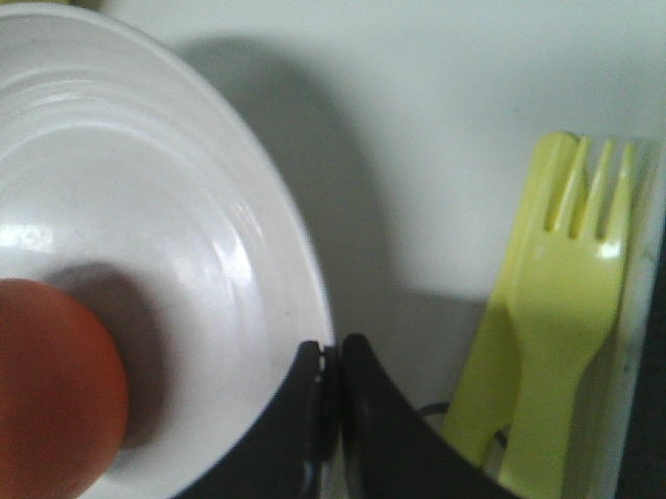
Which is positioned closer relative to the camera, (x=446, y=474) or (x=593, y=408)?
(x=446, y=474)

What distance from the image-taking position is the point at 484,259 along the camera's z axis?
0.14 meters

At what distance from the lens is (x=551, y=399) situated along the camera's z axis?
4.80 inches

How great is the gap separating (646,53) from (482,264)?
0.07m

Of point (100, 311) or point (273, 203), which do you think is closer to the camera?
point (273, 203)

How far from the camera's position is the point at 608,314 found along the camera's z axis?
121 mm

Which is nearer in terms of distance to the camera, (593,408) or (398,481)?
(398,481)

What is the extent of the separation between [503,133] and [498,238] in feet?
0.10

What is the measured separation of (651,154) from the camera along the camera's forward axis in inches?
4.89

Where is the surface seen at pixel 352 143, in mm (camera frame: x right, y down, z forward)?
(7, -30, 167)

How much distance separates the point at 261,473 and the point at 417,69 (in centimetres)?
13.2

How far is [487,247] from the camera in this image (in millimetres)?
145

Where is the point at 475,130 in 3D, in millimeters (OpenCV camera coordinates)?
(43, -32, 152)

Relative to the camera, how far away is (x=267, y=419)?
0.265ft

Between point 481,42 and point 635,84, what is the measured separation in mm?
44

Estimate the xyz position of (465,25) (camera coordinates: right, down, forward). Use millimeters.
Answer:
(42, -65, 159)

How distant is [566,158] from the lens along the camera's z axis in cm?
13.2

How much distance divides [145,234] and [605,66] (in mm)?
137

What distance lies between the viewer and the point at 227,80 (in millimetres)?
190

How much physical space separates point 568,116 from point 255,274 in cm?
9.6

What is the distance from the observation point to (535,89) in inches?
5.76

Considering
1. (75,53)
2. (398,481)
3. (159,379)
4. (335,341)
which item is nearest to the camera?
(398,481)

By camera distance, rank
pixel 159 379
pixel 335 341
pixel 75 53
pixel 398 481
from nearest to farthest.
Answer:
pixel 398 481
pixel 335 341
pixel 75 53
pixel 159 379
